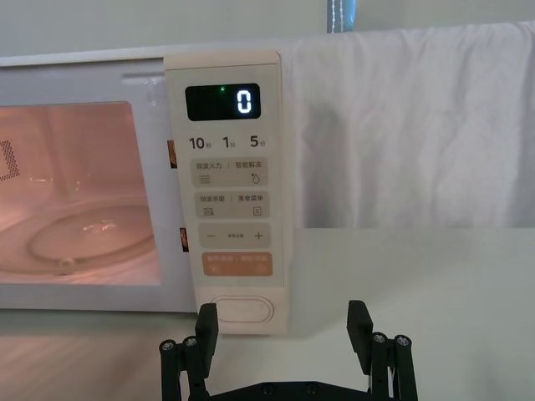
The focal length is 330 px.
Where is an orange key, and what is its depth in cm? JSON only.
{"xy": [238, 263], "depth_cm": 27.5}
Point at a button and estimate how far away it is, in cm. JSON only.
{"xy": [242, 309], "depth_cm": 29.2}
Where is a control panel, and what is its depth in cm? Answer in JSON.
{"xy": [227, 209], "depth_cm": 25.9}
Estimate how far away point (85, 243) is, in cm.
41.2
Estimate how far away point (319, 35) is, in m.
0.53
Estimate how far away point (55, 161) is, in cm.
55.1
